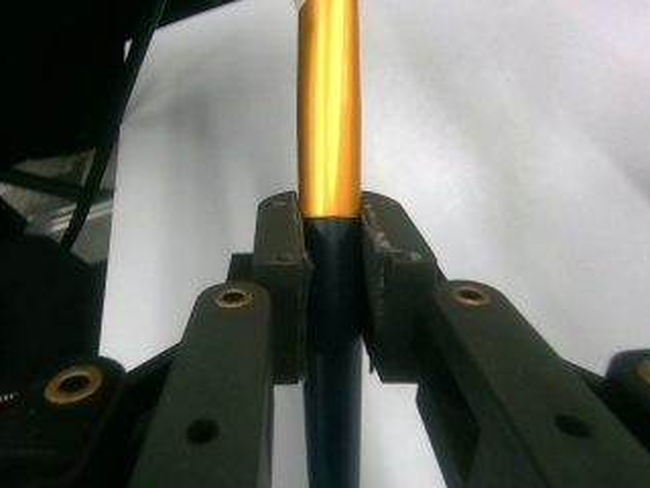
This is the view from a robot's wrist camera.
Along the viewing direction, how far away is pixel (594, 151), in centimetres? 22.6 cm, roughly.
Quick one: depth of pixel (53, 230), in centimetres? Approximately 116.6 cm.
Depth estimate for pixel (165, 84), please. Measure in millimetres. Roughly 344 mm.
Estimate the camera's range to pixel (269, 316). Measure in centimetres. 6.9 cm or so.
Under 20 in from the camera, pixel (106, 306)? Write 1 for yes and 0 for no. 1
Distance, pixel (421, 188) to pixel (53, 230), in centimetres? That's roughly 122.9 cm.
